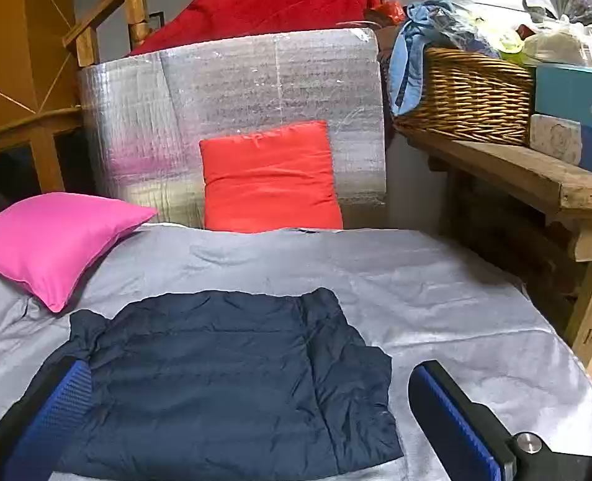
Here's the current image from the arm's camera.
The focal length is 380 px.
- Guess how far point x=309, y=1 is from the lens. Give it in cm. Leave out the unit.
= 103.9
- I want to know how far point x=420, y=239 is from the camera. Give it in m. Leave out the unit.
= 0.931
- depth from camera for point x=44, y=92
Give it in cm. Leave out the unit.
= 94.3
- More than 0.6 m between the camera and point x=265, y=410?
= No
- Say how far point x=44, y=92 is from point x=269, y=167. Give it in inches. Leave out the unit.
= 30.2
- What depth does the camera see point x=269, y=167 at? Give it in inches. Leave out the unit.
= 44.0
